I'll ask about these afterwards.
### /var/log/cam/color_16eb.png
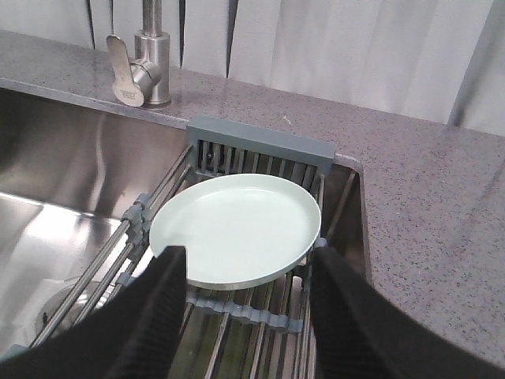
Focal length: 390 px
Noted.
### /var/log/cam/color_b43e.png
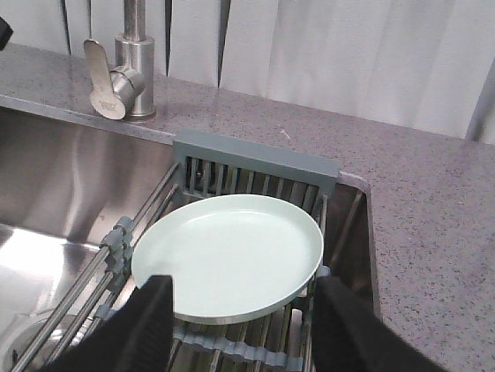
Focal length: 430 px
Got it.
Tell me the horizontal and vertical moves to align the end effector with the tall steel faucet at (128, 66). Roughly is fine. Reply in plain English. 13 centimetres to the left and 3 centimetres up in the gripper's frame.
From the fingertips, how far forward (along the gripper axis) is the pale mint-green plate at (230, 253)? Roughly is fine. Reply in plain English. 29 centimetres forward.
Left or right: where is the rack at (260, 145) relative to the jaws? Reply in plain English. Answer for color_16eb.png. Confirmed: right.
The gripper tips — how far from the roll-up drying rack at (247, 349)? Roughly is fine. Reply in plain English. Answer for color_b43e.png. Approximately 27 centimetres.
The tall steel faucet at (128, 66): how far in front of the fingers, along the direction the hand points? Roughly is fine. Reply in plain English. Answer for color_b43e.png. About 42 centimetres.
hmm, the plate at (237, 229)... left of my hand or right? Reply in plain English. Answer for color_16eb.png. Confirmed: left.
